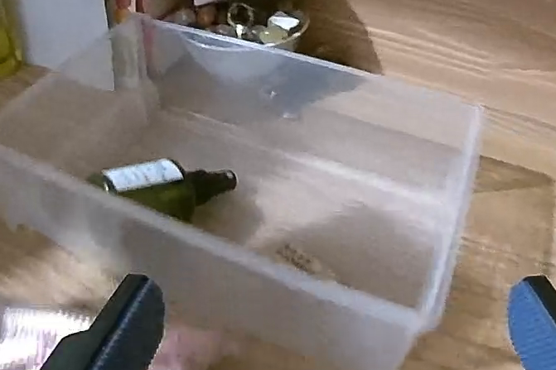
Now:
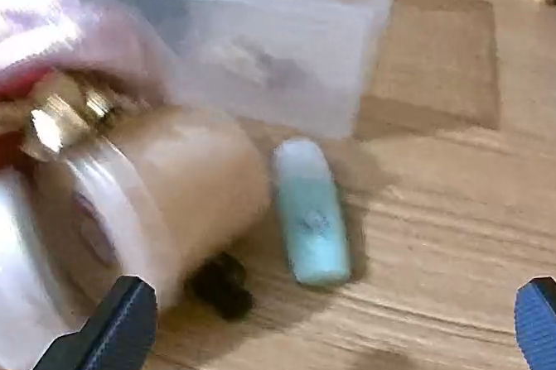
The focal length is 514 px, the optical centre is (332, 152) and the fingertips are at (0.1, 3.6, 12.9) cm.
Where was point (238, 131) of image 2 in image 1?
out of view
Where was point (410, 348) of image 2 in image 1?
out of view
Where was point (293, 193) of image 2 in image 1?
out of view
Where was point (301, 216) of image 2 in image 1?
out of view
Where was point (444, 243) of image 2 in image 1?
out of view
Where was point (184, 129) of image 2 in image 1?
out of view
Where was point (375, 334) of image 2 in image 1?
out of view
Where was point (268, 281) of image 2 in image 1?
out of view
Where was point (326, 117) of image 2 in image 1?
[370, 367]
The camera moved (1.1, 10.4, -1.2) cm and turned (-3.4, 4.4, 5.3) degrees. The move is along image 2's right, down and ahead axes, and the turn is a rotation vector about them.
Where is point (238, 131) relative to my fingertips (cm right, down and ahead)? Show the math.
Match in image 1: out of view, so can't triangulate
Depth by eye ≈ 18.2 cm
Right of the camera = (x − centre x) × depth / focal length = (238 − 332) × 18.2 / 514 = -3.3 cm
Down from the camera = (y − centre y) × depth / focal length = (131 − 152) × 18.2 / 514 = -0.7 cm
Offset = (right, down, depth) − fingertips = (-3.3, -0.7, 18.2) − (0.1, 3.6, 12.9) = (-3.4, -4.3, 5.3) cm
Is that point where the fingertips would close? no
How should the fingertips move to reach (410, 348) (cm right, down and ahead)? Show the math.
Match in image 1: out of view, so can't triangulate
Depth by eye ≈ 17.6 cm
Right of the camera ≈ 2.8 cm
Down from the camera ≈ 7.1 cm
Offset = (right, down, depth) − fingertips = (2.8, 7.1, 17.6) − (0.1, 3.6, 12.9) = (2.7, 3.5, 4.7) cm
Is that point where the fingertips would close? no
